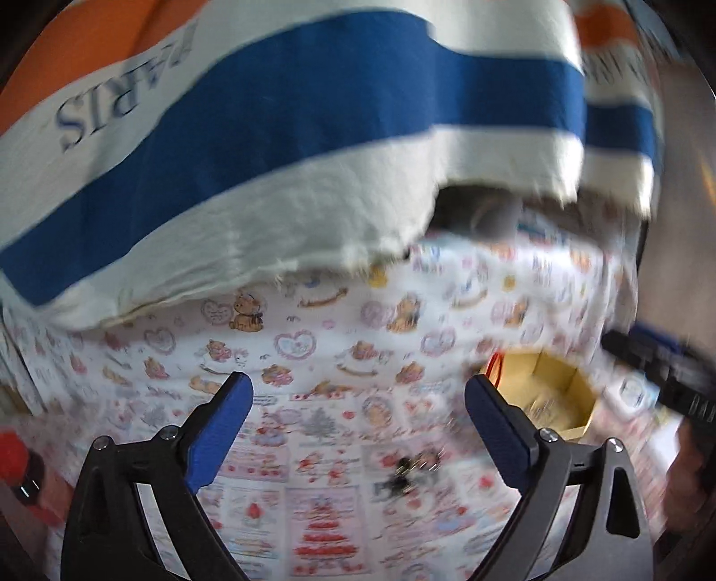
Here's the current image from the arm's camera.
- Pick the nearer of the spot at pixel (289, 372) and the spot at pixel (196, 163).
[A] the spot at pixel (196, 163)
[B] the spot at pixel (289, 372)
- [A] the spot at pixel (196, 163)
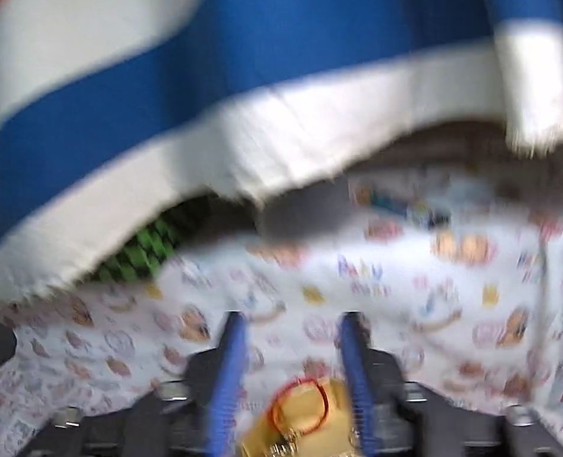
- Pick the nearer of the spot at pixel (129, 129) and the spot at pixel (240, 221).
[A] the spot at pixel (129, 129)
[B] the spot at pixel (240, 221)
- [A] the spot at pixel (129, 129)
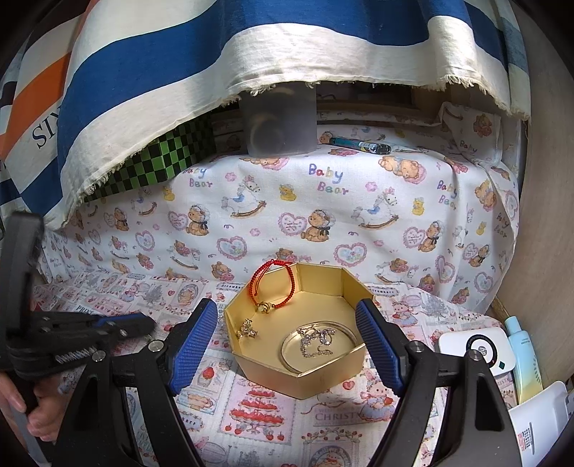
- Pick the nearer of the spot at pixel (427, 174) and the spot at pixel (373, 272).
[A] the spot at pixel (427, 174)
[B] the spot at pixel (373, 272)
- [A] the spot at pixel (427, 174)
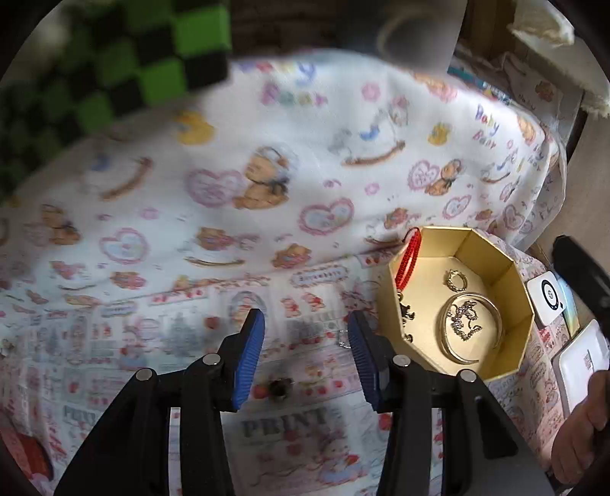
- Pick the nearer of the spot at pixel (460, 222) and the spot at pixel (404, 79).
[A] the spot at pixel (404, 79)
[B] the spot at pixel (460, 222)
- [A] the spot at pixel (404, 79)
